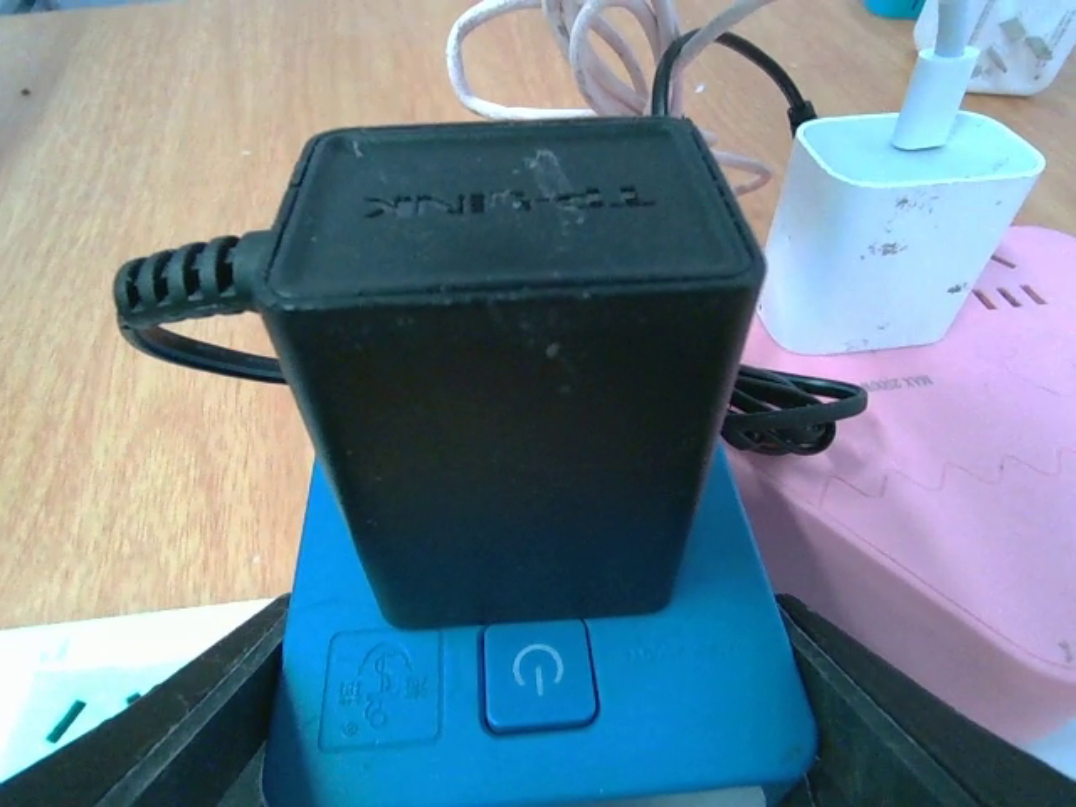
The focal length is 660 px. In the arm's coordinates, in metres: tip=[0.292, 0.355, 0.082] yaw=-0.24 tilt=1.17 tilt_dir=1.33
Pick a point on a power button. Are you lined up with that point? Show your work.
Power button: at (535, 663)
Where the gripper would land if lowered straight down: (537, 632)
Gap right in the image ≈ -0.001 m
Gap up in the image ≈ -0.010 m
Image right, in the arm's axes = (cos(yaw), sin(yaw)) = (cos(-0.24), sin(-0.24)) = (0.971, -0.238)
Image up, in the arm's axes = (-sin(yaw), cos(yaw)) = (0.238, 0.971)
Move = gap right × image right + gap up × image up = -0.001 × (0.971, -0.238) + (-0.010) × (0.238, 0.971) = (-0.003, -0.009) m
Target = tip + move = (0.292, 0.355) + (-0.003, -0.009) = (0.289, 0.346) m
Distance to move = √((-0.003)² + (-0.009)²) = 0.009 m
Lined up (within 0.02 m)? 0.009 < 0.02, so yes
